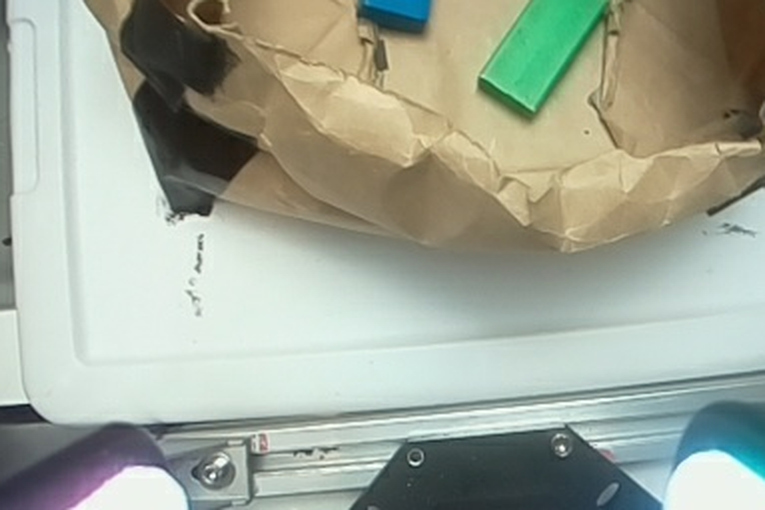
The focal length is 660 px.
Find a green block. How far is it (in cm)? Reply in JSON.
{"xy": [548, 41], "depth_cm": 28.7}
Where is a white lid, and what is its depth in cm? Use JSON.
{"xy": [458, 293], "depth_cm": 28.3}
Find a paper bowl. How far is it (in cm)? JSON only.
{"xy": [400, 153], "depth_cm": 18.3}
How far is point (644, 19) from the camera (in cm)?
29.8
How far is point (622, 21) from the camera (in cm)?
29.8
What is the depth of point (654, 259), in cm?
28.3
